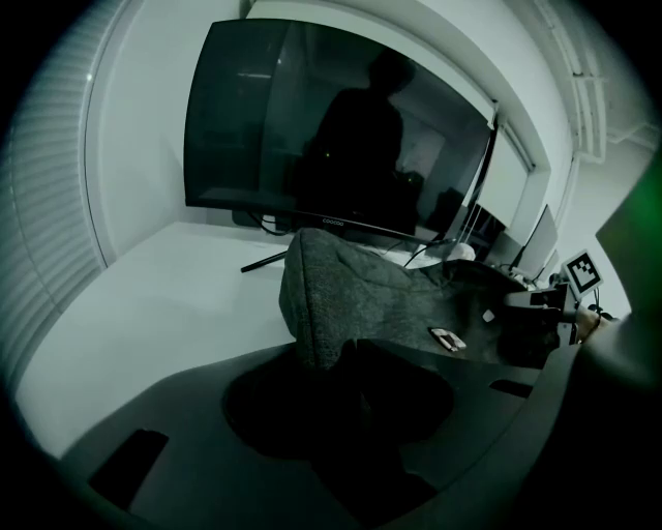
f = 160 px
> Which is closest to the camera between pixel (216, 243) and pixel (270, 305)?
[A] pixel (216, 243) [B] pixel (270, 305)
[B] pixel (270, 305)
> Estimate the distance from the camera to pixel (259, 262).
[A] 73.6 centimetres [B] 46.9 centimetres [C] 115.4 centimetres [D] 29.9 centimetres
[D] 29.9 centimetres
> Check whether the distance from the camera to pixel (261, 243) is below 70 centimetres.
[A] No [B] Yes
[B] Yes
> Seen from the camera, which is farther off, pixel (434, 280) or pixel (200, 324)?
[A] pixel (434, 280) [B] pixel (200, 324)
[A] pixel (434, 280)
> Give the depth of pixel (359, 216) relative to the camera.
[A] 60.1 centimetres [B] 16.1 centimetres [C] 31.1 centimetres [D] 8.3 centimetres
[C] 31.1 centimetres
> Determine the distance from pixel (270, 305) to pixel (216, 243).
[A] 8.2 centimetres [B] 14.2 centimetres [C] 24.6 centimetres [D] 42.4 centimetres
[C] 24.6 centimetres
> Not the pixel distance, the real one: how far is pixel (434, 280) from pixel (200, 324)?
[A] 39.8 centimetres [B] 76.7 centimetres [C] 148.0 centimetres
[A] 39.8 centimetres
